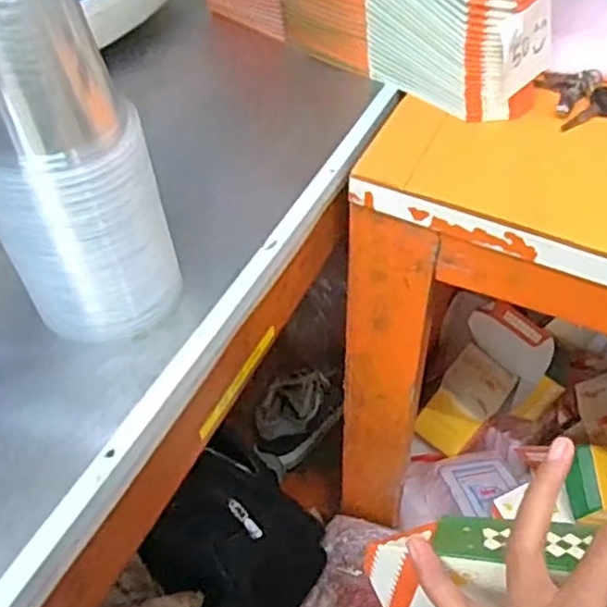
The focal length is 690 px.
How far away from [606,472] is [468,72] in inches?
23.39

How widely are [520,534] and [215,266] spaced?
30.8 cm

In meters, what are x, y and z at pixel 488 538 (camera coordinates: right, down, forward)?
(0.079, 0.101, 0.277)

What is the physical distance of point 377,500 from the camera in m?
0.84

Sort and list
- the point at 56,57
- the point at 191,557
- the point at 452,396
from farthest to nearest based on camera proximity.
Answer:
1. the point at 452,396
2. the point at 191,557
3. the point at 56,57

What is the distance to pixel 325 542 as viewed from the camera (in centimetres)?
85.2

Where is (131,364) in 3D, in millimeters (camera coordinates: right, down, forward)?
(-101, 40, 435)

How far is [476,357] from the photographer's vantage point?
1158mm

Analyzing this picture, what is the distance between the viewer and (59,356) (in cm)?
44.8

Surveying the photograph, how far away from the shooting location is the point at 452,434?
1084 mm

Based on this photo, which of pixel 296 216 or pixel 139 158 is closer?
pixel 139 158

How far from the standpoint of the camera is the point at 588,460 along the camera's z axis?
890mm

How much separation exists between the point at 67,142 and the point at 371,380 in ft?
1.33

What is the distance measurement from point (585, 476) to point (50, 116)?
79.7cm

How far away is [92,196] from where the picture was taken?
1.349ft

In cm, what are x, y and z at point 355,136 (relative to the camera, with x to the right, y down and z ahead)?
(4.8, -13.6, 59.7)

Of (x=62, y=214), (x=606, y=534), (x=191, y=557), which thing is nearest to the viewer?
(x=606, y=534)

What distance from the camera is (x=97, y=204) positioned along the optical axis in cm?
41.6

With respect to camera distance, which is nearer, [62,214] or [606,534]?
[606,534]

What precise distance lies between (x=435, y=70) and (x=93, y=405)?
397 mm

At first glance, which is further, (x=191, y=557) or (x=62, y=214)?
(x=191, y=557)

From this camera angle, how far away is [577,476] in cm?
89.3

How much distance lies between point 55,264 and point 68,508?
0.468ft
